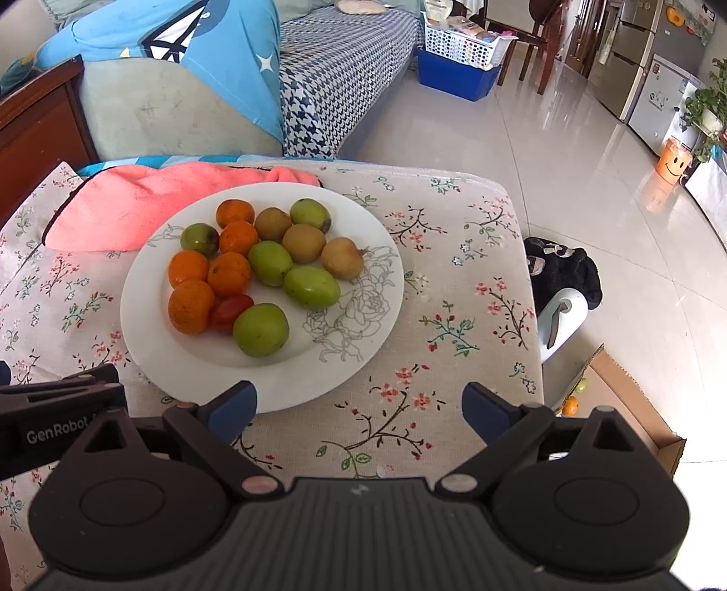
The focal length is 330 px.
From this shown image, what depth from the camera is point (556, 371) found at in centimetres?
56.8

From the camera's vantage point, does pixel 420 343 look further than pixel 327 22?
No

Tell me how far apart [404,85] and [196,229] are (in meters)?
1.595

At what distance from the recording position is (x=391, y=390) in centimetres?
19.7

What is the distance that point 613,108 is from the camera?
1862 mm

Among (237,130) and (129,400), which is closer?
(129,400)

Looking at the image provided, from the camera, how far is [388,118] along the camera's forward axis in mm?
1134

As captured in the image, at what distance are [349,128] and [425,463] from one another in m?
0.726

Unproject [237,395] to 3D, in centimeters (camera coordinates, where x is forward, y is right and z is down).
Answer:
(10.9, -4.2, 3.1)

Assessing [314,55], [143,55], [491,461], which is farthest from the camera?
[314,55]

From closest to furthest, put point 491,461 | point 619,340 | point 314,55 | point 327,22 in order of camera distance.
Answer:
point 491,461 < point 314,55 < point 619,340 < point 327,22

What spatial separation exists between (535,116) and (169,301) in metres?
1.893

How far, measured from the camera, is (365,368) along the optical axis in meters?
0.205

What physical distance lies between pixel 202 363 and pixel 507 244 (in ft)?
0.860

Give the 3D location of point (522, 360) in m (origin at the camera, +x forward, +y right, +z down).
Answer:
(0.214, 0.114, 0.038)

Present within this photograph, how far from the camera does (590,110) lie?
1781mm

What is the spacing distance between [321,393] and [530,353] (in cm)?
14.9

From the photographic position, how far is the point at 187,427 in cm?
7.2

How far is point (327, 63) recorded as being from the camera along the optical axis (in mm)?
506

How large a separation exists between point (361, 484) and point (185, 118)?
43.5 cm

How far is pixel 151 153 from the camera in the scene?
1.229 ft

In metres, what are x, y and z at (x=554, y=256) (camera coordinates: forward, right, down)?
(0.630, 0.419, -0.106)

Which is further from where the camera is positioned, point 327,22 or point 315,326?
point 327,22
